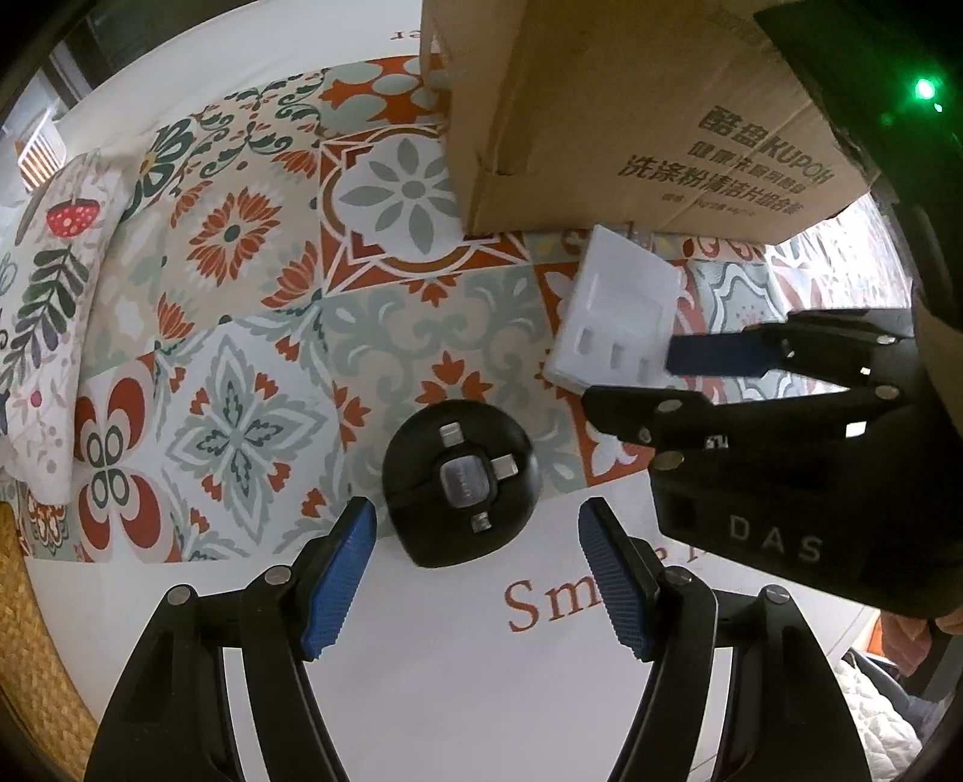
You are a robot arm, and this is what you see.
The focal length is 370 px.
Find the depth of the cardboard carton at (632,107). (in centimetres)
7.4 cm.
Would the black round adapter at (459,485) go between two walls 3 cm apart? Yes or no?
No.
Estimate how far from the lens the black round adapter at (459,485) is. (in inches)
4.5 in.
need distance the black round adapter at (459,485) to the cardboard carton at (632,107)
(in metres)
0.130 m.
